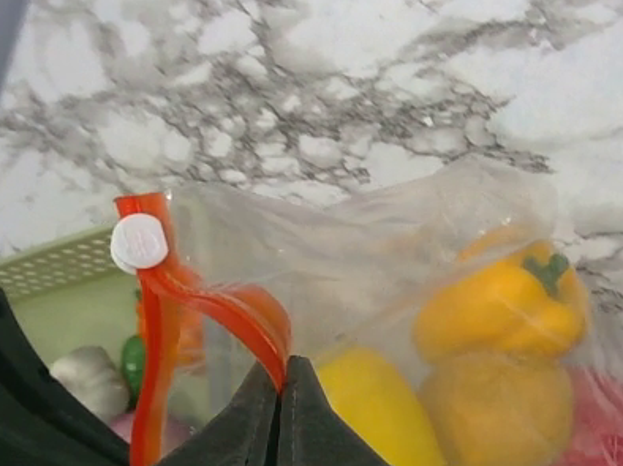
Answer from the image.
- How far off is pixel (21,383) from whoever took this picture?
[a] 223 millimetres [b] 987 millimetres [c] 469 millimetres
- [a] 223 millimetres
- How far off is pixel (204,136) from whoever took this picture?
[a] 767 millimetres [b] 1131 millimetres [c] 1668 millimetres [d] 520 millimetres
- [d] 520 millimetres
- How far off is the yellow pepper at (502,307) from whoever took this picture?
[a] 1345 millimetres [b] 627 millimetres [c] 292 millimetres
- [c] 292 millimetres
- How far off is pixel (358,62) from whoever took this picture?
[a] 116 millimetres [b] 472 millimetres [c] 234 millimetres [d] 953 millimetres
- [b] 472 millimetres
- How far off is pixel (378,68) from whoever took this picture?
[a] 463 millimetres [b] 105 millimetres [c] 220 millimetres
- [a] 463 millimetres
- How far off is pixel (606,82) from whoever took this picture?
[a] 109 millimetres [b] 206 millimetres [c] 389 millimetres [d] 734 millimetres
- [c] 389 millimetres
